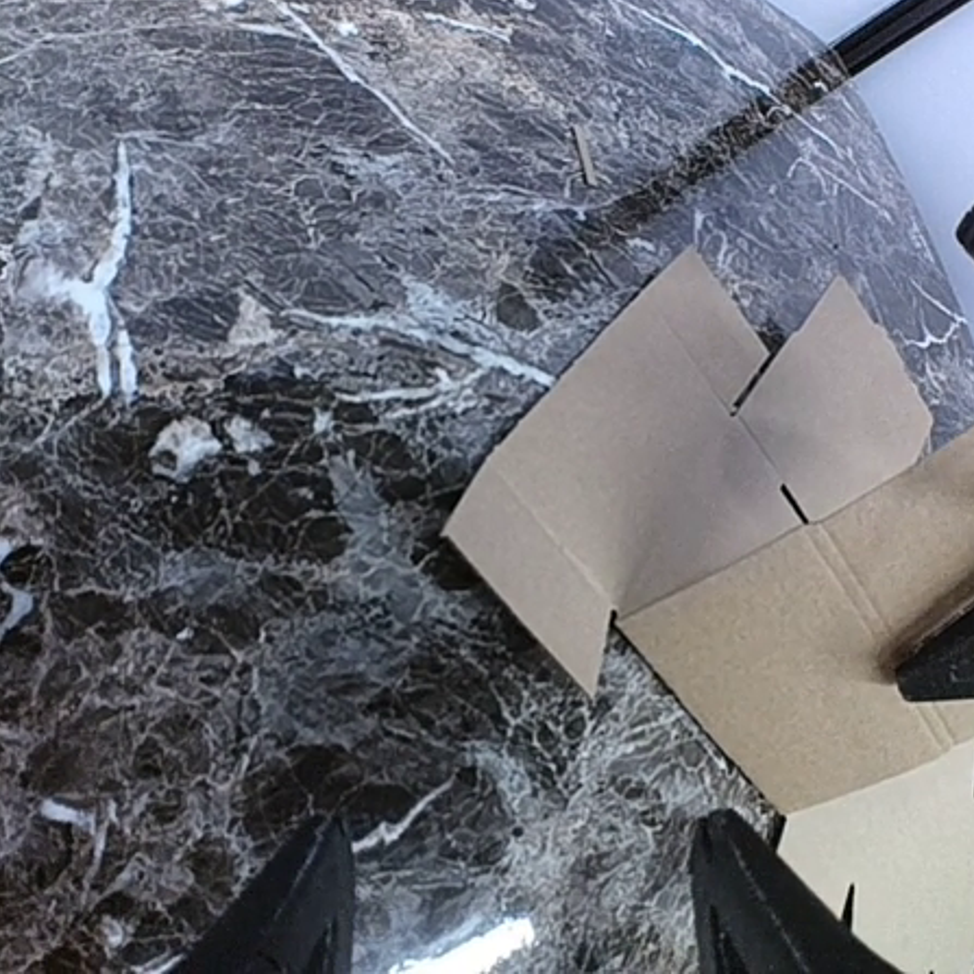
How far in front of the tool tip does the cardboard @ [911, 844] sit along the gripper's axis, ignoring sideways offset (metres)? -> around 0.115 metres
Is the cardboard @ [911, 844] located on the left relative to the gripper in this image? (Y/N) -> N
